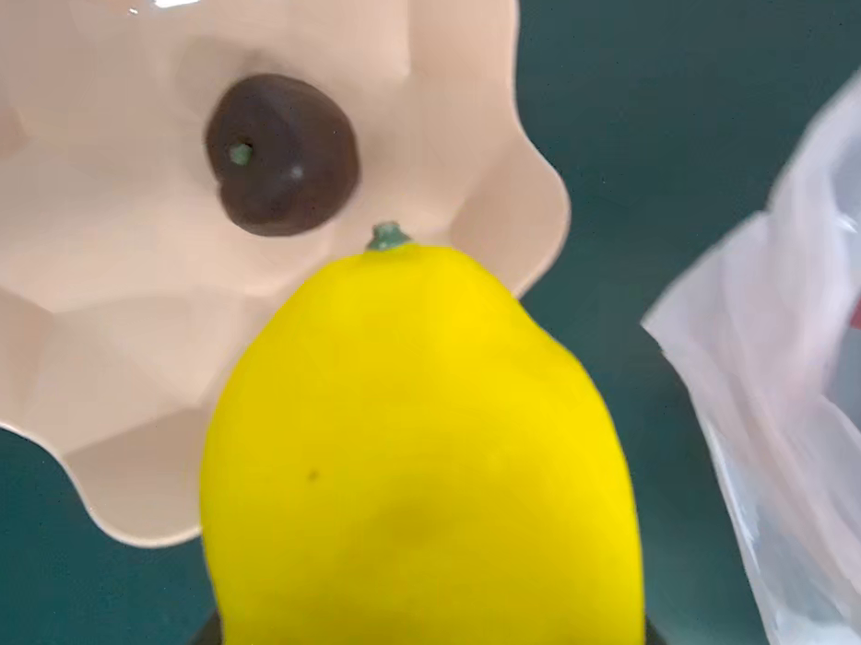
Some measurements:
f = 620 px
How far is the lemon located at [418, 515] from me, looking through this camera? -> 7.5 centimetres
Estimate depth: the dark brown round fruit. -> 24.1 centimetres
Please work out how wide the dark brown round fruit is. -> 6.0 centimetres
